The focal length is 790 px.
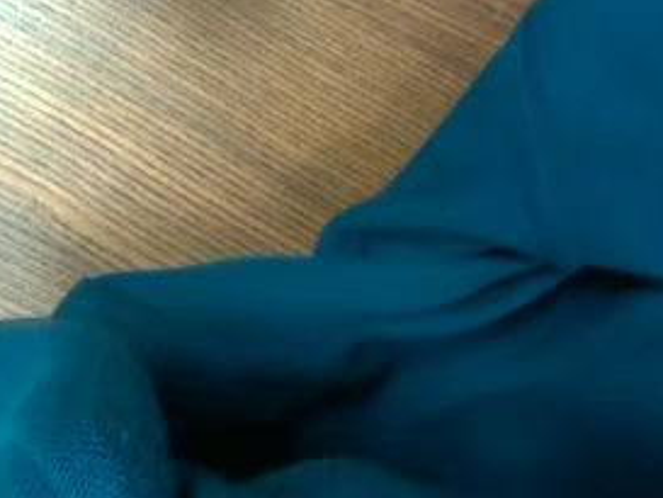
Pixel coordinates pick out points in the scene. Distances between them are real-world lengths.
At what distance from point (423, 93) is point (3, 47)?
0.12 m

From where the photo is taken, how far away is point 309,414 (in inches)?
9.16

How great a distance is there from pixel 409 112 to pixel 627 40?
0.188 ft

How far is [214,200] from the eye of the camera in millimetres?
238

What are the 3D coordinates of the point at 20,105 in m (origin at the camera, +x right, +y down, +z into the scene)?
(-0.094, -0.044, 0.230)

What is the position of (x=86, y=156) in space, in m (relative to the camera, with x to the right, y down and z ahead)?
(-0.074, -0.028, 0.233)

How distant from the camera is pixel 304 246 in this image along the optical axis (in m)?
0.24

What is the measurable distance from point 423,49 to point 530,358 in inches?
3.68

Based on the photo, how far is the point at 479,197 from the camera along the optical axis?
233mm

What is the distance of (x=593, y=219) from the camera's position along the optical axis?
0.24 meters

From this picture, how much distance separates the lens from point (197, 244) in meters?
0.24

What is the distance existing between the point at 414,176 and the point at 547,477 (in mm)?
96

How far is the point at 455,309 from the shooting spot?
0.764ft

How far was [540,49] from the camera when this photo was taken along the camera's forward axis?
0.758 ft

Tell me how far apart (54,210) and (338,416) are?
107 mm

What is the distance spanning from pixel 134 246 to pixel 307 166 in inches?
2.25

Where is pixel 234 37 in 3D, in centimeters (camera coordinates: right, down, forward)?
(-2.9, -6.1, 23.4)

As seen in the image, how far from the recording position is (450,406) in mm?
238
